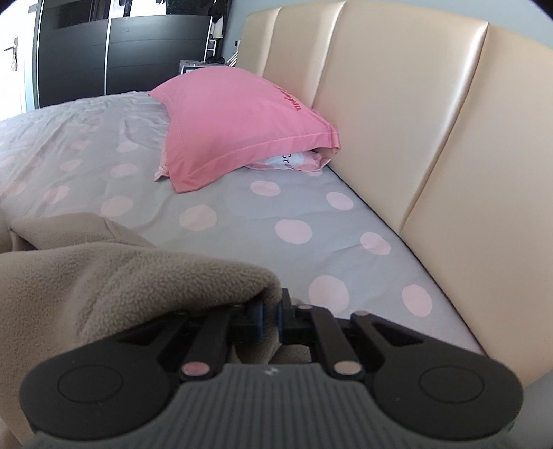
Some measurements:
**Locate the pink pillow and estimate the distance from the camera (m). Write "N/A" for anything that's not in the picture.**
235,121, 0.609 meters

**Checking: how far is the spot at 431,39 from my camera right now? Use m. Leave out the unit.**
0.347

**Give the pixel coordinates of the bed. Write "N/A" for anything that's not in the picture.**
241,214

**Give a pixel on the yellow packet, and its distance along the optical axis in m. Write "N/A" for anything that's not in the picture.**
N/A

